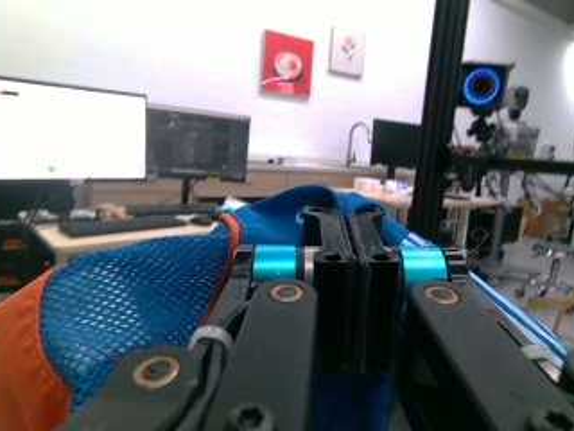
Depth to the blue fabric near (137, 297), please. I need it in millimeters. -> about 101 mm
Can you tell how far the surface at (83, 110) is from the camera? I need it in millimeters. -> about 1498 mm
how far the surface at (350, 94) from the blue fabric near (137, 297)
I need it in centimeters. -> about 390.6 cm
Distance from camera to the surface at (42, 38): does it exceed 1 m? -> yes
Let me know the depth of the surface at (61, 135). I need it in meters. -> about 1.468 m
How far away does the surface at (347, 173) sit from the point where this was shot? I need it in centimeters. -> about 308.9 cm
